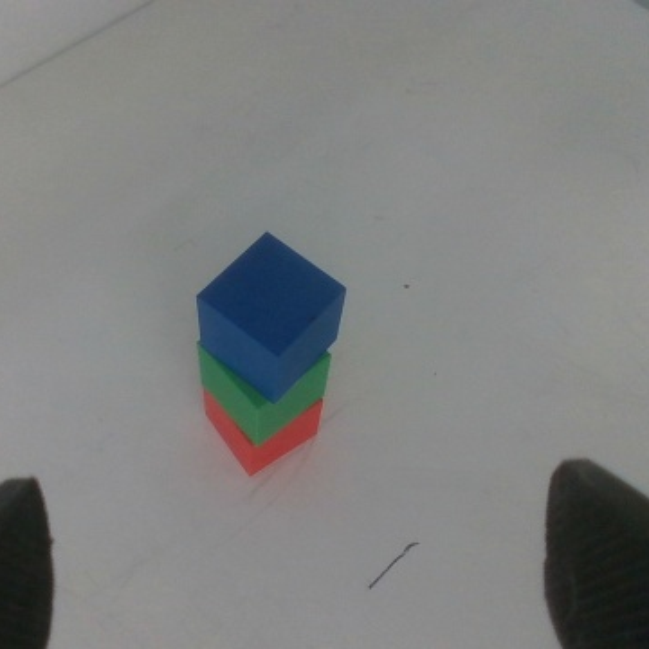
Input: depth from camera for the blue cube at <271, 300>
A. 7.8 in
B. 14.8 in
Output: B
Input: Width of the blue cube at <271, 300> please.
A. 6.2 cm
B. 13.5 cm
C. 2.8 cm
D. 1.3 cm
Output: A
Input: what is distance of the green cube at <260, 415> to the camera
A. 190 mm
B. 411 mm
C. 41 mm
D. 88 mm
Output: B
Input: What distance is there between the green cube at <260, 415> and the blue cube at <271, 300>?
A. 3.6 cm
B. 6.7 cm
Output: B
